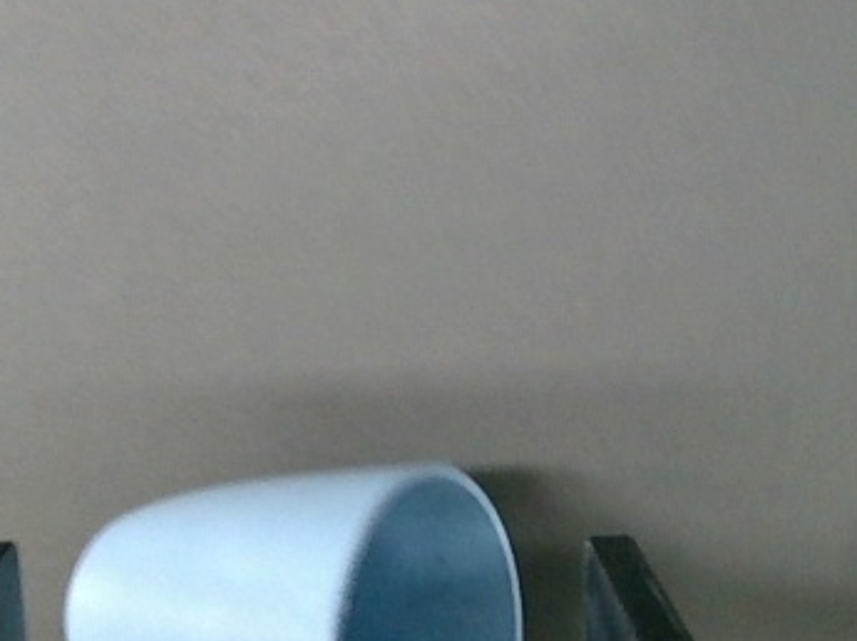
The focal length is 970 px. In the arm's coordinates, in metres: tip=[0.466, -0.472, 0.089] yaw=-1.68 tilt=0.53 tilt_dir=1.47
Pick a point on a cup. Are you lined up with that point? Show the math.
Cup: pixel (306, 629)
Going straight down, the gripper lands at: (520, 447)
Gap right in the image ≈ -0.016 m
Gap up in the image ≈ -0.020 m
Image right, in the arm's axes = (cos(yaw), sin(yaw)) = (cos(-1.68), sin(-1.68)) = (-0.109, -0.994)
Image up, in the arm's axes = (-sin(yaw), cos(yaw)) = (0.994, -0.109)
Move = gap right * image right + gap up * image up = -0.016 * (-0.109, -0.994) + (-0.020) * (0.994, -0.109) = (-0.018, 0.018) m
Goal = tip + move = (0.466, -0.472) + (-0.018, 0.018) = (0.448, -0.454) m
Length of the move = sqrt((-0.018)^2 + 0.018^2) = 0.025 m
Lined up (within 0.02 m)? 0.025 >= 0.02, so no
